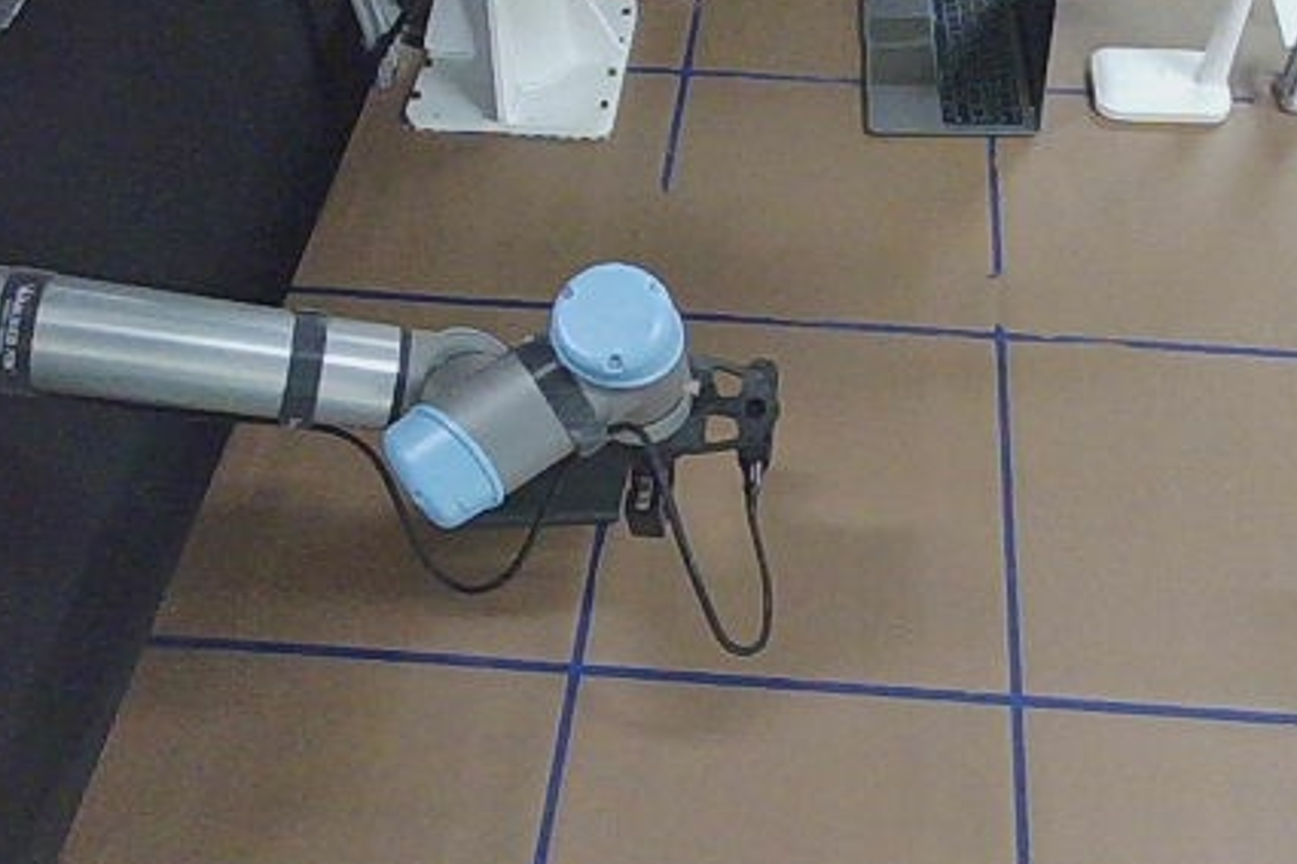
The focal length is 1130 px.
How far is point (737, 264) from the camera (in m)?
1.298
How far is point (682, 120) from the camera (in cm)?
142.9
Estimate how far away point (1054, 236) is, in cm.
132.0
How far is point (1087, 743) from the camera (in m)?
0.983
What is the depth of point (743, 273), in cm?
128.9
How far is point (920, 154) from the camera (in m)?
1.397
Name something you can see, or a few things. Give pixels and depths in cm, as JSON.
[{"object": "grey laptop", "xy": [941, 53], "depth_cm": 149.3}, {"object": "white desk lamp", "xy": [1194, 83], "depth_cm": 144.2}]
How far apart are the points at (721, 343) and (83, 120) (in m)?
0.632
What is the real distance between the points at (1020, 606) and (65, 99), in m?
0.966
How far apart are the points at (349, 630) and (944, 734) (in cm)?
55.2
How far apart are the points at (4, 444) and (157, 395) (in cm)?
34.6
